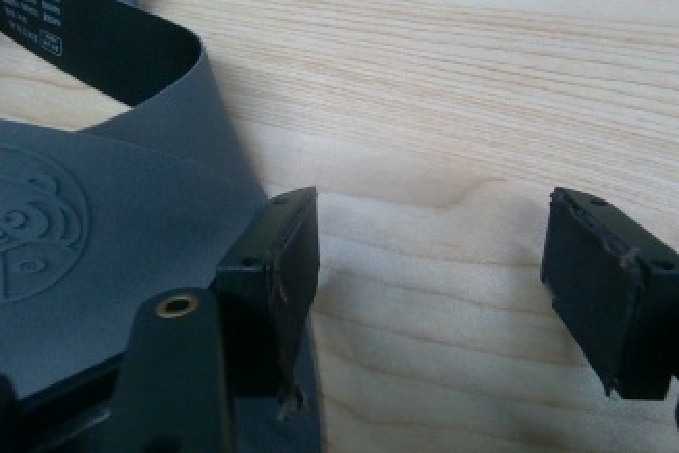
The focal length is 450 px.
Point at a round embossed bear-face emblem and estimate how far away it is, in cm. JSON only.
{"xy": [17, 198], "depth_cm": 7.2}
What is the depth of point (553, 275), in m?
0.103
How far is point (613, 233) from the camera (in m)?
0.074
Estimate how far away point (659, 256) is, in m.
0.068
